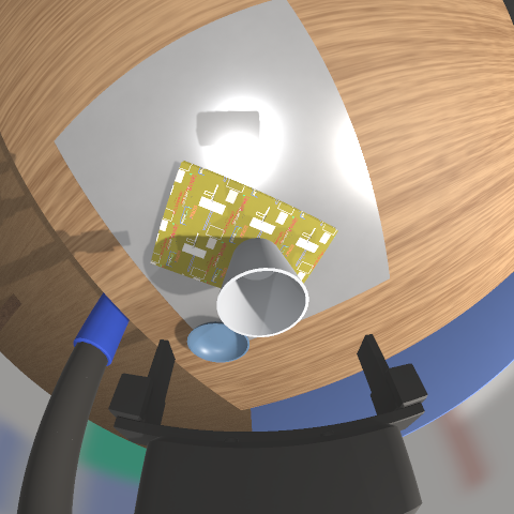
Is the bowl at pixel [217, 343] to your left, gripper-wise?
Yep
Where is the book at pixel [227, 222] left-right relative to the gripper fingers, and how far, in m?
Left: 0.034 m
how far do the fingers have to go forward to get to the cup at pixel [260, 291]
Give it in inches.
About 5.9 in
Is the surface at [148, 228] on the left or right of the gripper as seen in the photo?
Left
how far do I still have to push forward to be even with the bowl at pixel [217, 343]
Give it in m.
About 0.180 m
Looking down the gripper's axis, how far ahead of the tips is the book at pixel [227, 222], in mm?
About 171 mm
